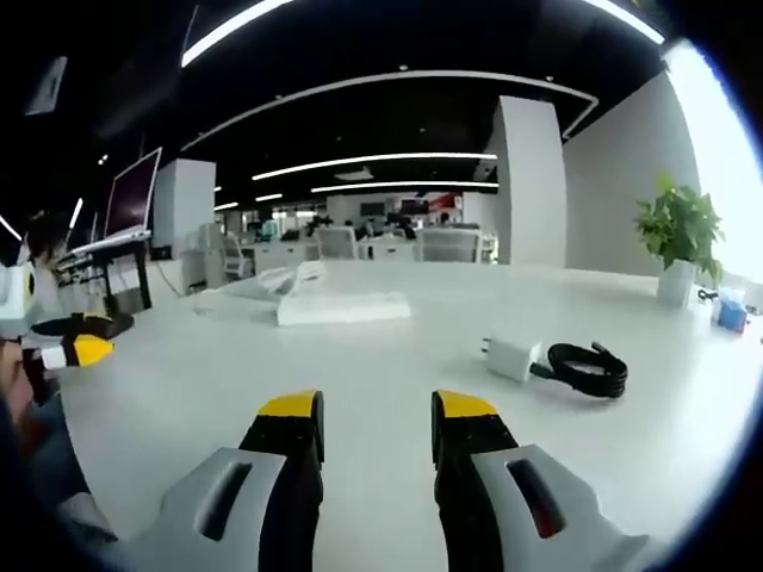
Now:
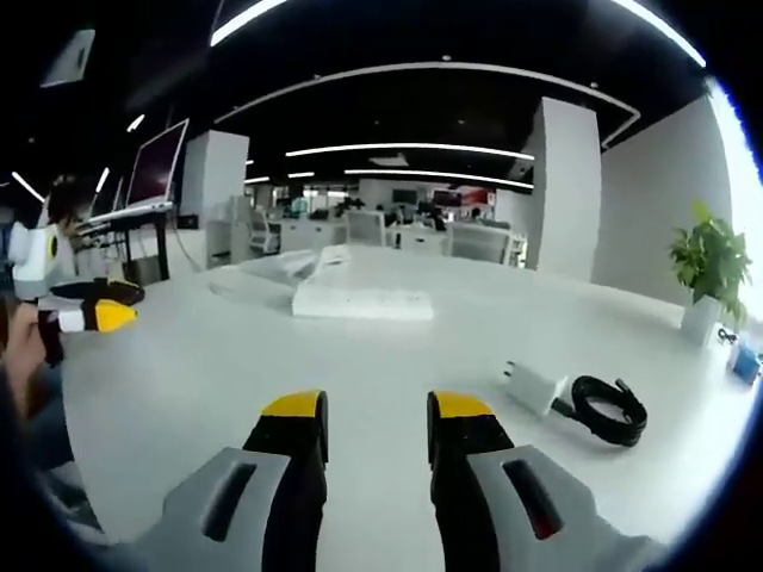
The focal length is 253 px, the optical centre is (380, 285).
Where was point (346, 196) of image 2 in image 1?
[314, 214]
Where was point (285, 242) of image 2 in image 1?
[259, 265]
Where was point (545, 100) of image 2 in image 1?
[503, 99]
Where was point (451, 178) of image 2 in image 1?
[417, 186]
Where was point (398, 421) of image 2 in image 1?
[389, 402]
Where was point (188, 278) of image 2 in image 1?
[172, 303]
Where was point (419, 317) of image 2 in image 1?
[396, 316]
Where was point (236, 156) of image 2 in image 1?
[204, 184]
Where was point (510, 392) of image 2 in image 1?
[491, 368]
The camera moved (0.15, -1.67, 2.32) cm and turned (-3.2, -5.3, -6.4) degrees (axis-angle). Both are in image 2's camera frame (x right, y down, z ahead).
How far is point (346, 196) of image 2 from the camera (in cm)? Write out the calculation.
Same point in image 1: (314, 214)
Lens distortion: small
With the camera's turn undone = (314, 214) rotated by (3.2, 5.3, 6.4) degrees = (347, 194)
Shift in y = 194 - 196 = -2 px, too small to triangulate
Depth by eye ≈ 501.2 cm
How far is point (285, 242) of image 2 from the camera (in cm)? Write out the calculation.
Same point in image 1: (259, 265)
Lens distortion: too large to triangulate
Depth by eye ≈ 302.3 cm
